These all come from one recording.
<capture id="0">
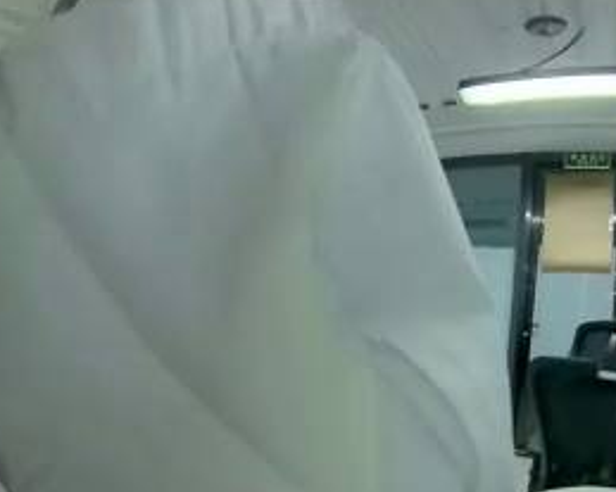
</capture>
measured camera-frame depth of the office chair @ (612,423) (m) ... 0.59
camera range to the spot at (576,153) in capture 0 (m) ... 2.32
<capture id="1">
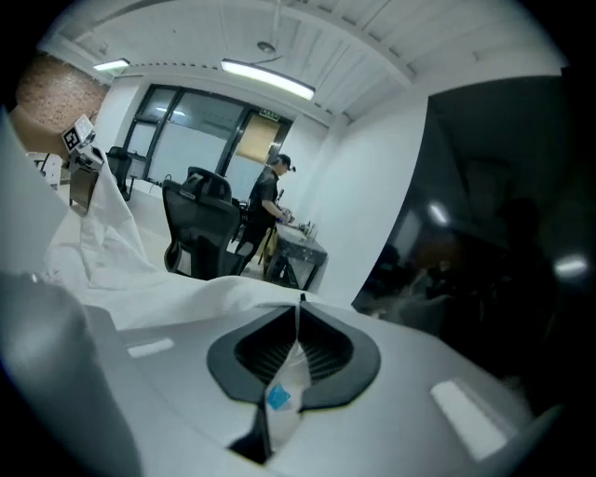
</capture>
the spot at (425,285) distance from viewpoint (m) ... 0.20
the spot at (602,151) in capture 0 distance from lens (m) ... 2.30
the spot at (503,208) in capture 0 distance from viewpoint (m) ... 2.84
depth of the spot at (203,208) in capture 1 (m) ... 0.62
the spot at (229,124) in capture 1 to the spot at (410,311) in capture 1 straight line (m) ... 3.25
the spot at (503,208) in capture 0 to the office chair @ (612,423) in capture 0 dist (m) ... 2.54
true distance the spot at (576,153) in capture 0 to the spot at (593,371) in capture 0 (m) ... 2.39
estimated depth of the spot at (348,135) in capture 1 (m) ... 1.78
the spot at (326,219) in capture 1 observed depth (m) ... 1.62
